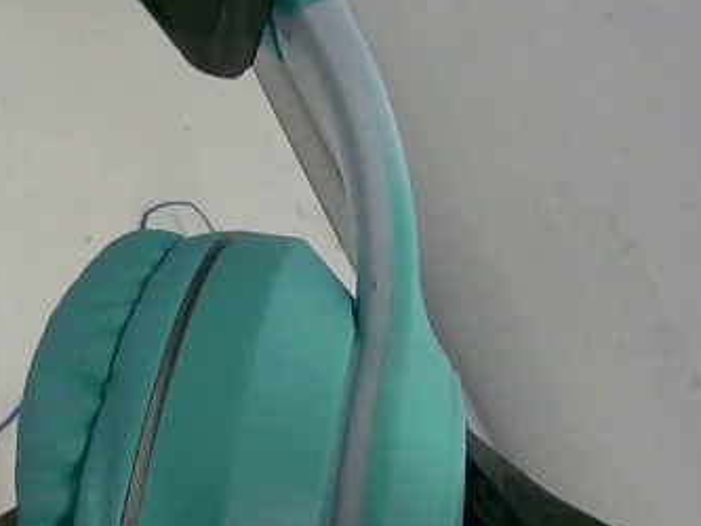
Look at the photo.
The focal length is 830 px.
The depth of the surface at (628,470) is fifty-two centimetres.
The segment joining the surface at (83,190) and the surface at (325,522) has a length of thirty-nine centimetres.
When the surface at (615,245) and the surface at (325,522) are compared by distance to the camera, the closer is the surface at (325,522).
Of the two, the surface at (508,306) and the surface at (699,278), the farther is the surface at (508,306).
